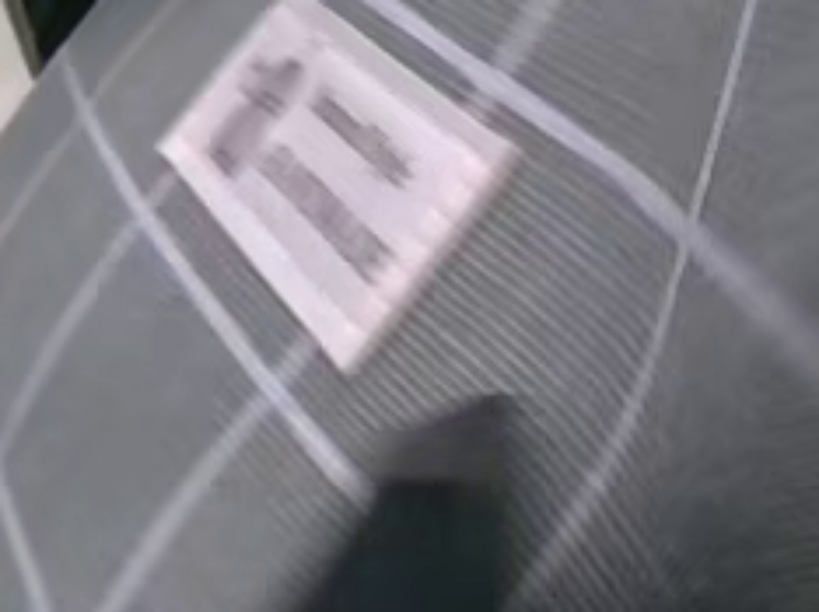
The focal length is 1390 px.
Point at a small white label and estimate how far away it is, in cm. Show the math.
Position in the image: (341, 169)
Edges: (253, 263), (405, 71)
Apparent size = √((405 - 253)² + (263 - 71)²) = 245 px
Real size ≈ 2.5 cm
Distance = focal length × real size / apparent size = 1390 × 2.5 / 245 = 14.2 cm
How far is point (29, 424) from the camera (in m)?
0.157
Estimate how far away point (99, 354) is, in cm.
15.4
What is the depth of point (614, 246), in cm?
11.2
